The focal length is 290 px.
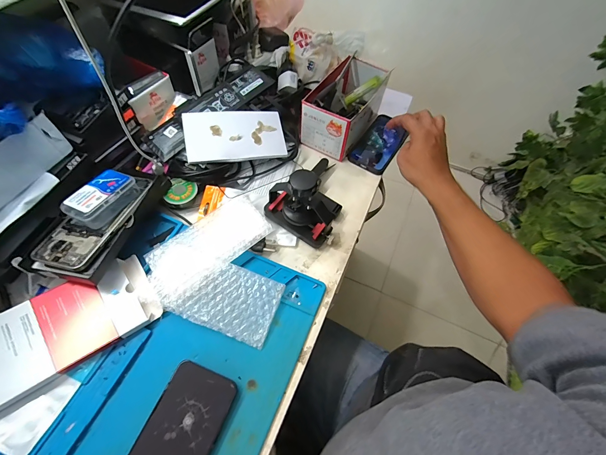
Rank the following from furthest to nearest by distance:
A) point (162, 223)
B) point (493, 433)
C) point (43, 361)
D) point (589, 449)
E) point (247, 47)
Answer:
point (247, 47) > point (162, 223) > point (43, 361) > point (493, 433) > point (589, 449)

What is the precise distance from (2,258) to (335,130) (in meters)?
0.505

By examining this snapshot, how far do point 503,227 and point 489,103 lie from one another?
0.602 metres

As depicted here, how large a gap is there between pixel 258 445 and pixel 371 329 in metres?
0.904

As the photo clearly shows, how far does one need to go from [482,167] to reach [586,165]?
478 mm

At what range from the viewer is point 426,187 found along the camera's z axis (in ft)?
1.514

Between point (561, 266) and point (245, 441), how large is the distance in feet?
2.690

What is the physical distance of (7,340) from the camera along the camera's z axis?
1.112 feet

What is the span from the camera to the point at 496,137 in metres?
1.429

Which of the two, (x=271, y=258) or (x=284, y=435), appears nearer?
(x=271, y=258)

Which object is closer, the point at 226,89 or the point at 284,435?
the point at 226,89

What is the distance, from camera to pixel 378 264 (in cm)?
129.7

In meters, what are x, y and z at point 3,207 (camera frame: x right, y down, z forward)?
(-0.379, -0.025, 0.371)

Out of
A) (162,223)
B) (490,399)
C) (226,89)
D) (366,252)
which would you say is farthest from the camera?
(366,252)

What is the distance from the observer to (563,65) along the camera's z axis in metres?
1.128

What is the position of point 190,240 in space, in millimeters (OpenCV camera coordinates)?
(-164, 19, 428)

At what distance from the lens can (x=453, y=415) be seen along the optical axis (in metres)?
0.249

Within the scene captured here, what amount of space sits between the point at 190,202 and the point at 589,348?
50.6 centimetres

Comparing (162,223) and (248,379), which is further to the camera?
(162,223)

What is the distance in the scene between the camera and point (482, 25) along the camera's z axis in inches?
49.75

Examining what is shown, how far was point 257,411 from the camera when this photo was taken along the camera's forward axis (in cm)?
34.6

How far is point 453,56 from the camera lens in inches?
56.65

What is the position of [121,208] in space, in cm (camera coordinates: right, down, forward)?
(-25.9, -2.7, 41.9)
